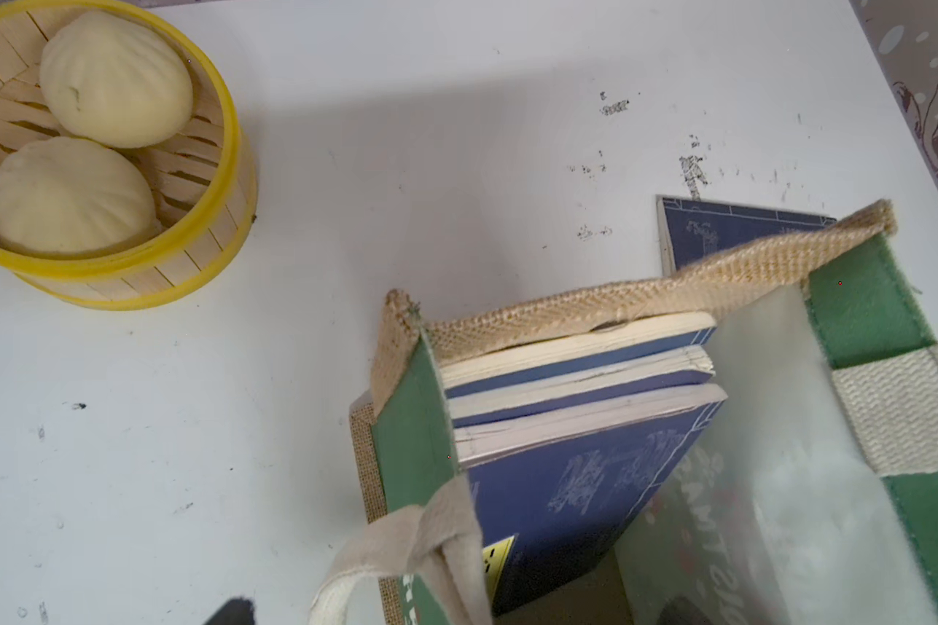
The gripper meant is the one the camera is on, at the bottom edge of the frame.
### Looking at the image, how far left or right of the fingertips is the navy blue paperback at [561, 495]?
5cm to the right

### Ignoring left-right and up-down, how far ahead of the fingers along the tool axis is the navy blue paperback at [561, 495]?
around 11cm

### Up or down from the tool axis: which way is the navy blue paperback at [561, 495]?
down

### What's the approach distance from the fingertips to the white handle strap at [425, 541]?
around 2cm

